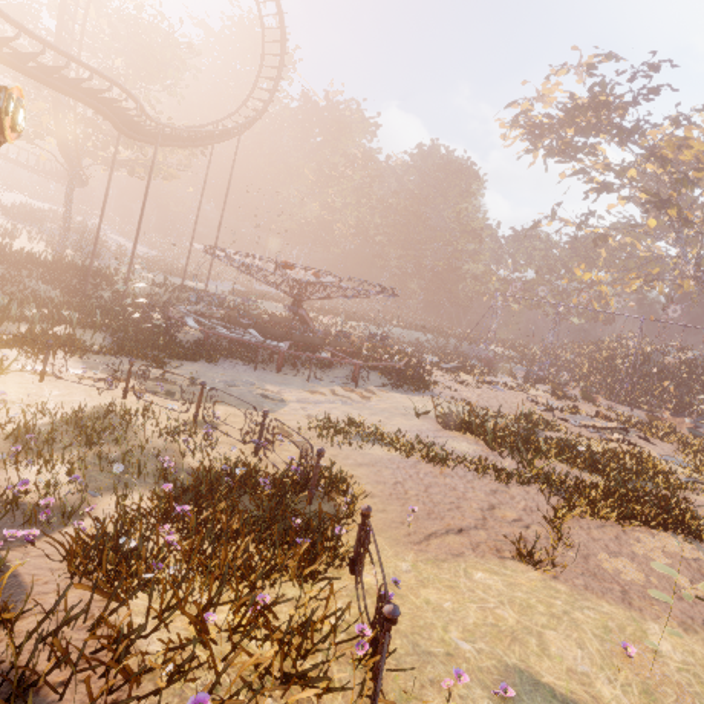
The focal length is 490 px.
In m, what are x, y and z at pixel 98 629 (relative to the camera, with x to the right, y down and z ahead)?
(-2.09, 2.27, 4.45)

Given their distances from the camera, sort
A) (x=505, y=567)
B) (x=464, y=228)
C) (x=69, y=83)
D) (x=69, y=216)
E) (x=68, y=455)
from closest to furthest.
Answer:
(x=505, y=567), (x=68, y=455), (x=69, y=83), (x=69, y=216), (x=464, y=228)

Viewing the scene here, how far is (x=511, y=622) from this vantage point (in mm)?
6539

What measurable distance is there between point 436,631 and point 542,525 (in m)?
4.15

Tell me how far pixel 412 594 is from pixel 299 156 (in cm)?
7739

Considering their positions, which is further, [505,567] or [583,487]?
[583,487]

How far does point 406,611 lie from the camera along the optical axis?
626 cm

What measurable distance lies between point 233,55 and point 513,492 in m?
85.2

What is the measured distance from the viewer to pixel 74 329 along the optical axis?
1701 centimetres

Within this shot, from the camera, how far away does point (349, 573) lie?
269 inches

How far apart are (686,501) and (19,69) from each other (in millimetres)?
24332

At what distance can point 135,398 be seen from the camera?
1216 cm

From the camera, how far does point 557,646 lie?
6281mm

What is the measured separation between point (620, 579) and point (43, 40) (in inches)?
860

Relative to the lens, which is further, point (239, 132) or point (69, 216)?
point (69, 216)

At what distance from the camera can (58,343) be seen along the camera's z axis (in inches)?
606

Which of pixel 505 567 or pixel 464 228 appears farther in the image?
pixel 464 228

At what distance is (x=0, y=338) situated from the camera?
45.7ft

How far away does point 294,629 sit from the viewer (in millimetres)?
4855

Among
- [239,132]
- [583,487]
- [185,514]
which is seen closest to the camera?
[185,514]

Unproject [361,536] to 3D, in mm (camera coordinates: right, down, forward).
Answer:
(150, 2380, 6764)

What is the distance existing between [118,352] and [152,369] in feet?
5.13

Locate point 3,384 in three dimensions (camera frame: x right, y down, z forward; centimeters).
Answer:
(-766, 65, 1130)
